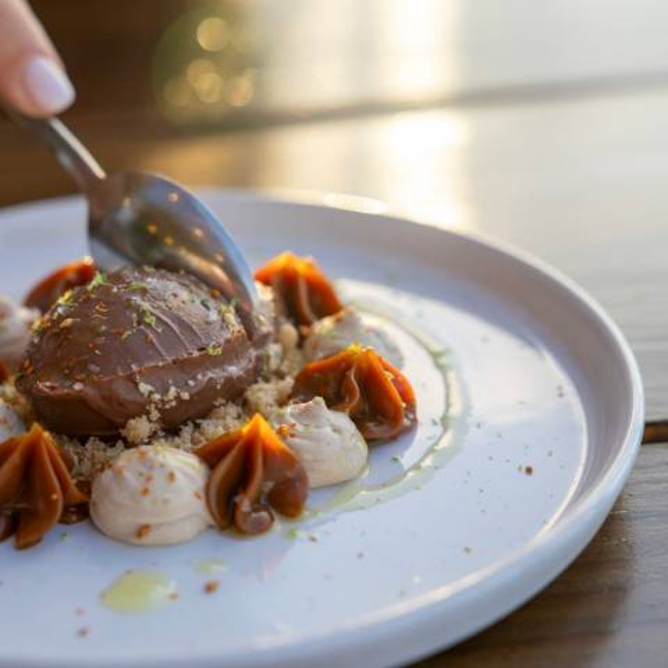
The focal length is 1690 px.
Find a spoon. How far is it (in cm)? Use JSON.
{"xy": [149, 221], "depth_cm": 48.2}
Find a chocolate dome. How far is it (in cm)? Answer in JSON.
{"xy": [134, 352], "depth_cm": 42.1}
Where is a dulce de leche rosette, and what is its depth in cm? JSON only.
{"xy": [18, 491], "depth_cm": 39.2}
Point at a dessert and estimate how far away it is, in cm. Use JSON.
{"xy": [150, 404], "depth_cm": 41.7}
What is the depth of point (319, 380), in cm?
42.8
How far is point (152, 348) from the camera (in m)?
0.423
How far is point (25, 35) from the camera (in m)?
0.498
